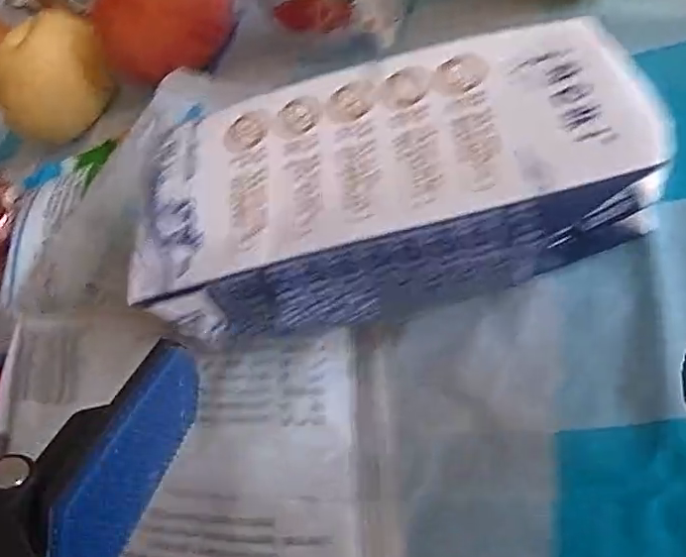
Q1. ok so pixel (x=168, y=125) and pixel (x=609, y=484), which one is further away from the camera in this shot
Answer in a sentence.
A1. Of pixel (x=168, y=125) and pixel (x=609, y=484), the more distant from the viewpoint is pixel (x=168, y=125).

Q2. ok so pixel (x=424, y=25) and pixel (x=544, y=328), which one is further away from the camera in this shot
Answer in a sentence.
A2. Of pixel (x=424, y=25) and pixel (x=544, y=328), the more distant from the viewpoint is pixel (x=424, y=25).

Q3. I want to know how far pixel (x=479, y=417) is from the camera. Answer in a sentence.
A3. From the lens, pixel (x=479, y=417) is about 5.6 inches away.

